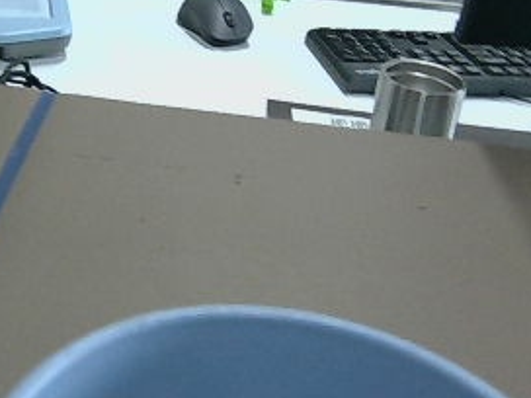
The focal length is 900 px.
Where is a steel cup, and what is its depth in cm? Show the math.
Location: (418, 100)
Endpoints: (375, 91), (462, 104)
Size in the image = √((462 - 375)² + (104 - 91)²) = 88 px
Physical size ≈ 6.7 cm
Distance = focal length · physical size / size in the image = 900 · 6.7 / 88 = 68.5 cm
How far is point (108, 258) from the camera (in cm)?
46.8
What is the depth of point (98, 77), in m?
0.848
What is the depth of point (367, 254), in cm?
51.7
